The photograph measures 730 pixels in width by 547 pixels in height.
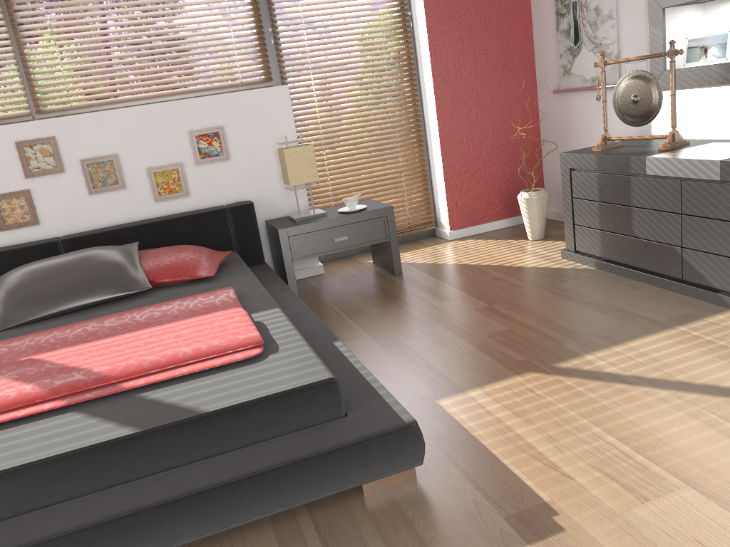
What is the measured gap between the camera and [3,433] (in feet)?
5.77

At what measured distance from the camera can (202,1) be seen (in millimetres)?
3841

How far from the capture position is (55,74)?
12.0 ft

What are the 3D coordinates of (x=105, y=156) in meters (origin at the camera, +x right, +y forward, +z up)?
(-1.46, 3.57, 0.66)

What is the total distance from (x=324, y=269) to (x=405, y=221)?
741 millimetres

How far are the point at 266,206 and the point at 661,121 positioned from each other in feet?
7.64

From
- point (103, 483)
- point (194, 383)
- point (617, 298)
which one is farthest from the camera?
point (617, 298)

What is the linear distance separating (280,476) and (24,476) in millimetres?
630

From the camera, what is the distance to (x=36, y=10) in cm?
361

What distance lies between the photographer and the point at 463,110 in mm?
4334

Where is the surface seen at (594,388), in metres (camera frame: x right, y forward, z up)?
(0.78, 2.14, -0.39)

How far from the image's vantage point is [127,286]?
2.97 metres

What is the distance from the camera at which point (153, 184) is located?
12.1 ft

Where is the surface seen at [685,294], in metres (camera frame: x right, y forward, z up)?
(1.43, 2.82, -0.09)

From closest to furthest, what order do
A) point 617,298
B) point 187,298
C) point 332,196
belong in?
point 187,298 < point 617,298 < point 332,196

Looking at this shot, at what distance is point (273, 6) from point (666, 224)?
2.67 meters

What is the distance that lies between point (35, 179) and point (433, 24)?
2.61 m

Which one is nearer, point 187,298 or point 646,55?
point 187,298

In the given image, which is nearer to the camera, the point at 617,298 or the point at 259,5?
the point at 617,298

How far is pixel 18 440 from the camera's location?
170cm

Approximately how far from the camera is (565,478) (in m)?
1.69

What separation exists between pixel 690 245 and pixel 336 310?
1.71 m

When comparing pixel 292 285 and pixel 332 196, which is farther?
pixel 332 196
